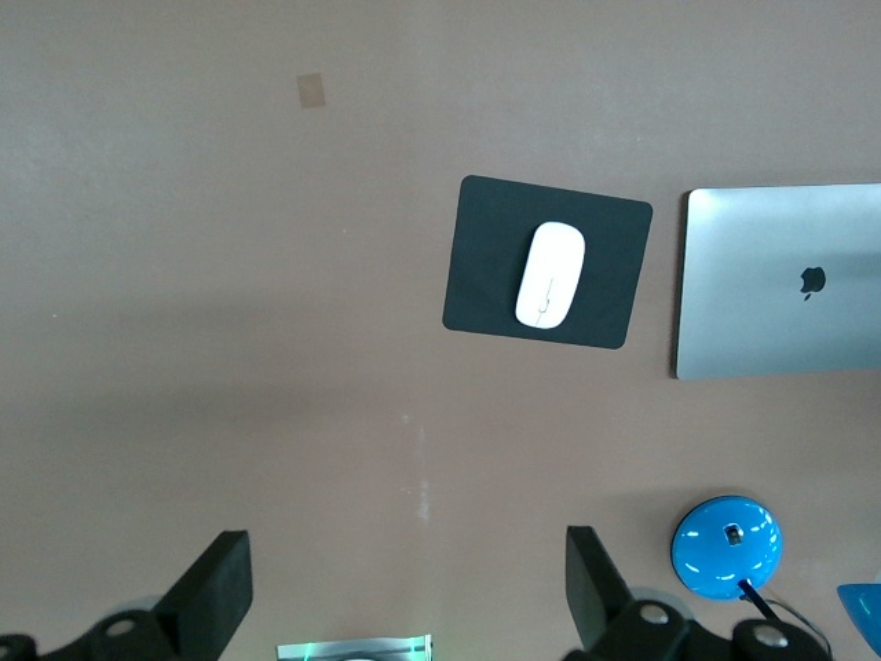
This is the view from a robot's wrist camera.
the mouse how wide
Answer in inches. 2.3
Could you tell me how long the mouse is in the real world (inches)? 4.5
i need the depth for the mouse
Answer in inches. 21.8
